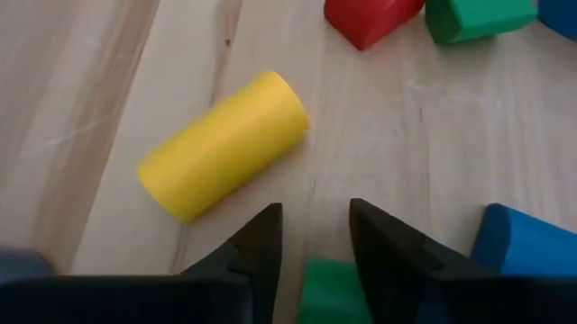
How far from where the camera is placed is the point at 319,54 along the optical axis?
4.39 inches

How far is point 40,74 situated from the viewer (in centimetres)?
12.0

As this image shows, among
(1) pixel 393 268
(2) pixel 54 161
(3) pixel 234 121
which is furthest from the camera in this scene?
(2) pixel 54 161

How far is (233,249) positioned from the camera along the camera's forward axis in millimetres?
68

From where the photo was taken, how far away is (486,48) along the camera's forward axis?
0.349 ft

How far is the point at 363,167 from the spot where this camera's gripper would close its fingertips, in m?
0.024

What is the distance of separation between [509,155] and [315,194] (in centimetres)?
6.6

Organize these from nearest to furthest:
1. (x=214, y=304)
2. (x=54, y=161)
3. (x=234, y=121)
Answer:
(x=214, y=304) < (x=234, y=121) < (x=54, y=161)

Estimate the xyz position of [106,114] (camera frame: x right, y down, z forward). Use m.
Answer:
(-0.071, -0.019, 0.112)

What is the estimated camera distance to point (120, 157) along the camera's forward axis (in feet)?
0.352

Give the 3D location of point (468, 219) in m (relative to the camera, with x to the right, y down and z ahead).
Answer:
(0.056, 0.018, 0.092)

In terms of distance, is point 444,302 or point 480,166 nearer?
point 444,302

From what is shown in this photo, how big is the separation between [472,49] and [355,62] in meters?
0.043

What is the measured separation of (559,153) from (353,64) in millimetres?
74

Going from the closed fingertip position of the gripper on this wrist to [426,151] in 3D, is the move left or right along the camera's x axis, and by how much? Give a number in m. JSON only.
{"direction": "right", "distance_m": 0.035}

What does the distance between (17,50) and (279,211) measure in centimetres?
13.3

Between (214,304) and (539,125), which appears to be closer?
(214,304)

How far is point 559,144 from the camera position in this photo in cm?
9.5

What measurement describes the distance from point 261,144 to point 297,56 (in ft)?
0.140

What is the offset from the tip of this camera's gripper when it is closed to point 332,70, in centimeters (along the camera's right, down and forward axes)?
(0.5, -5.3, 0.0)

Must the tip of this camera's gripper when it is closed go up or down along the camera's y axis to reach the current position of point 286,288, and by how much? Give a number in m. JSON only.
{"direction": "down", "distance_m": 0.021}

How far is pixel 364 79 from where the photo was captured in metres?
0.107

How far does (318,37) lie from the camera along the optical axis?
0.113 metres

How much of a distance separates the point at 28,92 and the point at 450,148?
164mm

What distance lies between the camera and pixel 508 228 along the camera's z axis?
0.256 feet

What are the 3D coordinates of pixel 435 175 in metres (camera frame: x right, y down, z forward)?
(0.048, 0.004, 0.096)

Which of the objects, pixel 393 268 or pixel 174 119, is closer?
pixel 393 268
